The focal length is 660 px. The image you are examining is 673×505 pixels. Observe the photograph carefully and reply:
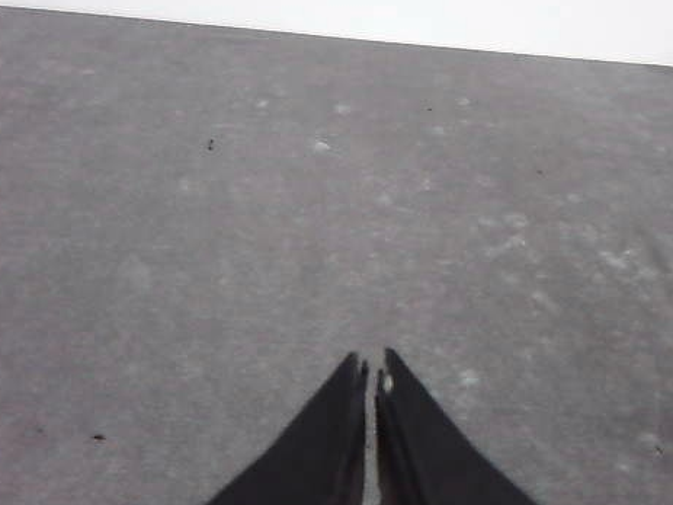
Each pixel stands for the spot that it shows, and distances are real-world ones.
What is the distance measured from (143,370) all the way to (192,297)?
5.1 centimetres

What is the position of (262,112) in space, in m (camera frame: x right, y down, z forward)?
(-0.058, -0.110, 0.519)

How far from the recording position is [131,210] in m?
0.39

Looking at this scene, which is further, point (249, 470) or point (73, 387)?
point (73, 387)

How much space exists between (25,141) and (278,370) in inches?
10.41

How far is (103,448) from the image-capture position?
254 mm

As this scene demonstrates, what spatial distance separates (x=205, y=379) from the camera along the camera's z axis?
28.6 cm

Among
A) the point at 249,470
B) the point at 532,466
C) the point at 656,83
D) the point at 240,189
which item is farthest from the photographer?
the point at 656,83

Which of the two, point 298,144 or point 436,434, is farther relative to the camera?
point 298,144

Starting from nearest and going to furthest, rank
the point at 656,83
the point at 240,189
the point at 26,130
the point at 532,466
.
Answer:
the point at 532,466 < the point at 240,189 < the point at 26,130 < the point at 656,83

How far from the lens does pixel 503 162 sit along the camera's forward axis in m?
0.48

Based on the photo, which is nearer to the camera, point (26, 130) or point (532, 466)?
point (532, 466)

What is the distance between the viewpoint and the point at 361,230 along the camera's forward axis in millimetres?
390

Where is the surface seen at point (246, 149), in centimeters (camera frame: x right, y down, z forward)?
(-6.3, -7.2, 46.3)

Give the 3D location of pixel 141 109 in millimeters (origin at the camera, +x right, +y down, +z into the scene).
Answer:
(-146, -108, 502)

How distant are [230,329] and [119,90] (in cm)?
29.7

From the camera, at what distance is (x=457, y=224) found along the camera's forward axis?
15.90 inches

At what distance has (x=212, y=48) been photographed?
0.64 metres

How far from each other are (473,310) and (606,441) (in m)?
0.09

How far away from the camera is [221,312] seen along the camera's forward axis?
1.055ft

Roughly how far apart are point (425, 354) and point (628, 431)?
9.1 centimetres

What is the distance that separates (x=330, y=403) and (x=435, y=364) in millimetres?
203

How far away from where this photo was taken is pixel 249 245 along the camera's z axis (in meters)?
0.37
